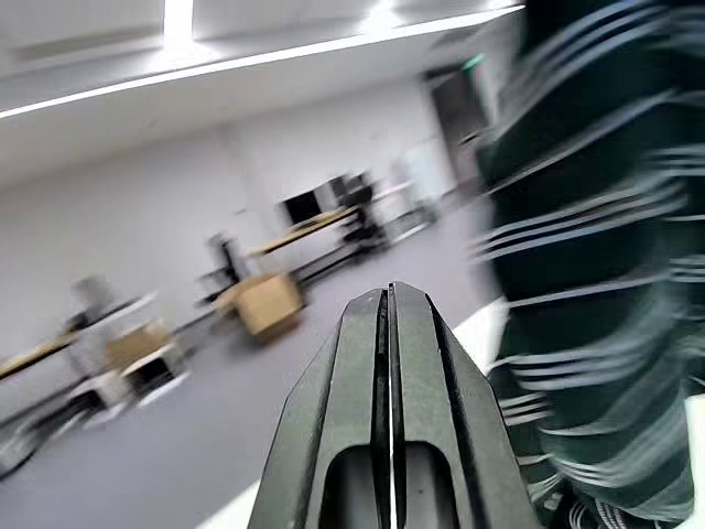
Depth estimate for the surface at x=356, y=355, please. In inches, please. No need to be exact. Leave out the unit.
3
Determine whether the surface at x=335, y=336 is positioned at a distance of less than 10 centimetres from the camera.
yes
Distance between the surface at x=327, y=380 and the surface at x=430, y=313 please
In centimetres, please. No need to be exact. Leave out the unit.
3
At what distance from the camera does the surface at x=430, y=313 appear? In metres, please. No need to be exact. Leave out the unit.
0.08
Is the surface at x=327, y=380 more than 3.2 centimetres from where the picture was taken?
yes
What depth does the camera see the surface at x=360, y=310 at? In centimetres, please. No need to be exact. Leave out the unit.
8
